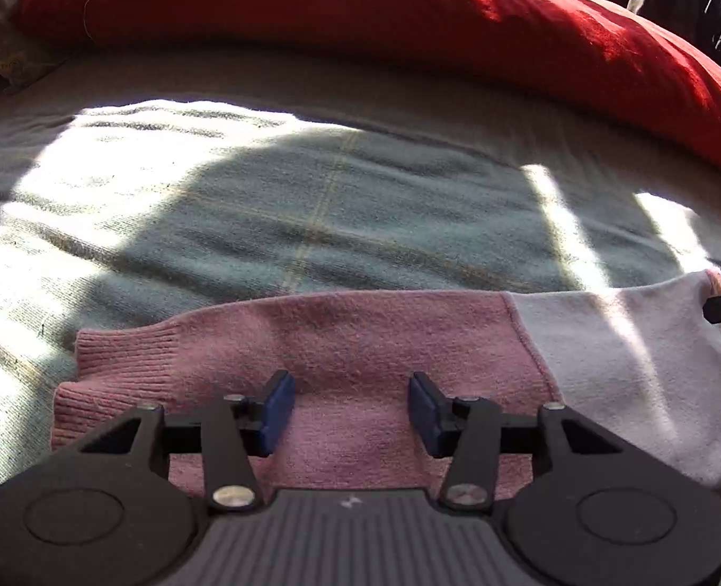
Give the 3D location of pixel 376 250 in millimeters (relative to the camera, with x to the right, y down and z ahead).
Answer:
(9, -23, 213)

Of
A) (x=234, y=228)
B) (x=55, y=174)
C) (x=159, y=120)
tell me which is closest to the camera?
(x=234, y=228)

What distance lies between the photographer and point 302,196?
0.778 ft

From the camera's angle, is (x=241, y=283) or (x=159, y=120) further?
(x=159, y=120)

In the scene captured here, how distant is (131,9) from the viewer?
0.376 m

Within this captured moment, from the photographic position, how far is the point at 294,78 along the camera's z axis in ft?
1.164

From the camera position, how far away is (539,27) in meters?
0.333

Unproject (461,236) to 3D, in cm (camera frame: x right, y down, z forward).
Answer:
(6.1, -3.4, 23.0)

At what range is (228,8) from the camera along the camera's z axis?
0.367m

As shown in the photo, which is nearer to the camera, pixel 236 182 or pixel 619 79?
pixel 236 182

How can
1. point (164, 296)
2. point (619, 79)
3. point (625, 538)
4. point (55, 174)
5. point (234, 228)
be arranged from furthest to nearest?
point (619, 79) > point (55, 174) > point (234, 228) > point (164, 296) > point (625, 538)

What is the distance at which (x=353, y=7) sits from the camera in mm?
351

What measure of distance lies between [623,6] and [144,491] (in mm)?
1823

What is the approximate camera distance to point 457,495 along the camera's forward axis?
0.062m

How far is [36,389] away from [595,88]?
1.820 feet

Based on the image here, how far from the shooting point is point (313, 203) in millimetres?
235

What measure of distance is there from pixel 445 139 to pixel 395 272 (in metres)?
0.160

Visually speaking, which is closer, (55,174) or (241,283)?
(241,283)

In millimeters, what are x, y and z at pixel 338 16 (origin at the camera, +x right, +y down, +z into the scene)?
(-23, -305, 359)

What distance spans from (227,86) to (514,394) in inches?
14.44

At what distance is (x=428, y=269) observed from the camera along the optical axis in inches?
8.25

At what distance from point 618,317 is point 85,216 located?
342mm

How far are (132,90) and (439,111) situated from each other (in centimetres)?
32.4
